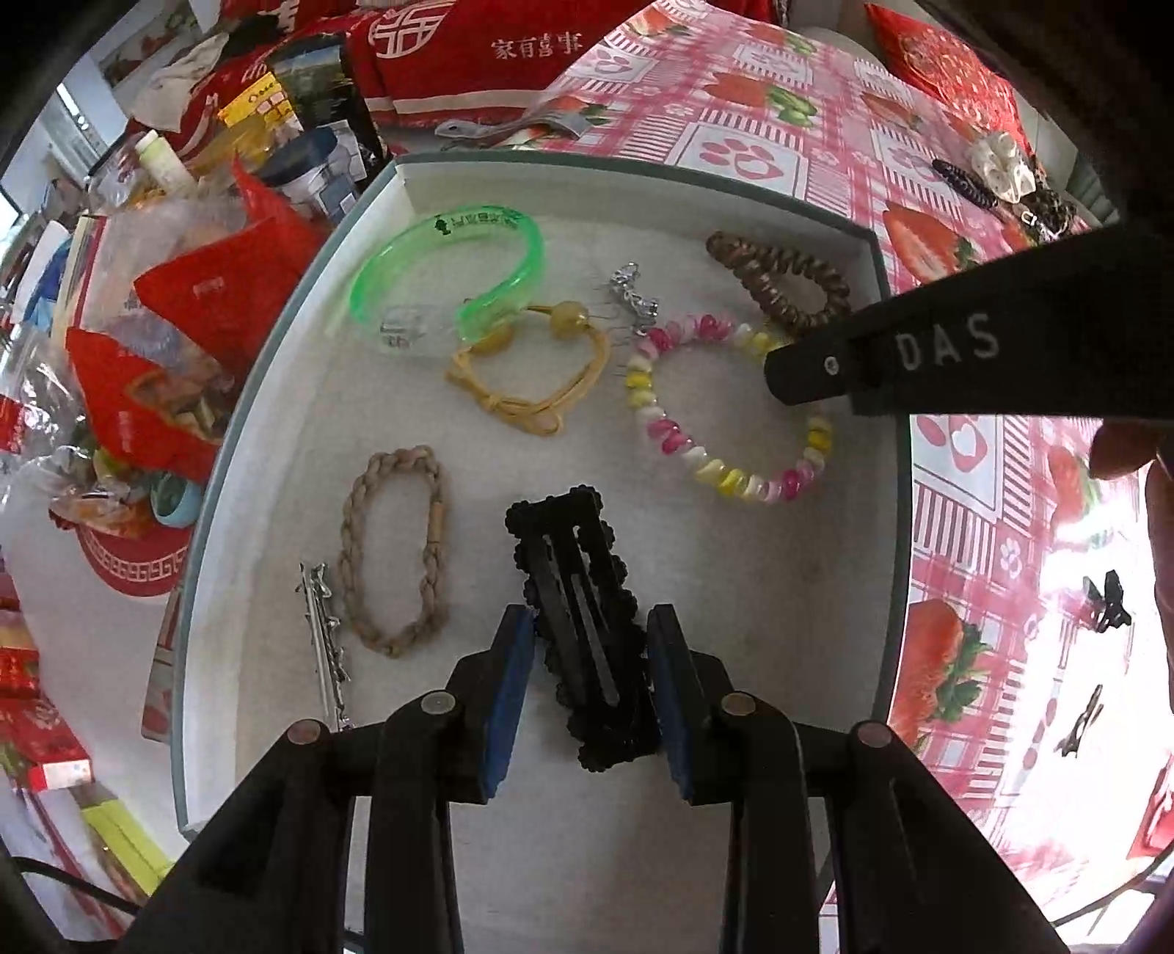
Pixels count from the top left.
- Which edge of the image, left or right, should be trimmed inward to remove the silver charm while keeping the silver hairpin?
A. left
B. right
- B
- Which direction would be a mistaken instruction for sliding from the black scalloped hair clip over to the silver hairpin in this image, left or right?
A. right
B. left
- A
